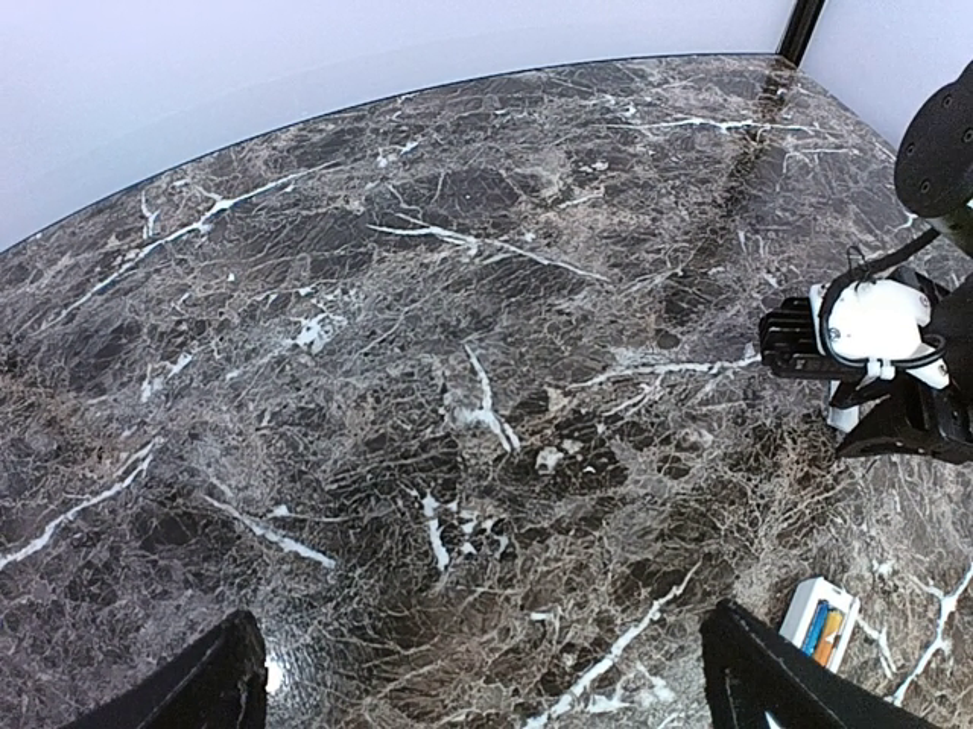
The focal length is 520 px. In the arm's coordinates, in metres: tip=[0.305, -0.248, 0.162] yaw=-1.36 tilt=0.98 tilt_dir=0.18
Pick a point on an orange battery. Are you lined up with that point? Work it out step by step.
Orange battery: at (832, 626)
Going straight down, the gripper lands at: (470, 653)
Offset right in the image ≈ 0.186 m
Offset up in the image ≈ -0.010 m, ignoring height (the point only appears above the landing spot because of the viewpoint)
Image right, in the arm's axes = (cos(yaw), sin(yaw)) = (cos(-1.36), sin(-1.36)) = (0.209, -0.978)
Image up, in the arm's axes = (-sin(yaw), cos(yaw)) = (0.978, 0.209)
Move = offset right × image right + offset up × image up = 0.186 × (0.209, -0.978) + (-0.010) × (0.978, 0.209) = (0.029, -0.184) m
Goal = tip + move = (0.305, -0.248) + (0.029, -0.184) = (0.334, -0.432) m
Distance to move = √(0.029² + (-0.184)²) = 0.186 m
Lined up (within 0.02 m)? 0.186 ≥ 0.02, so no
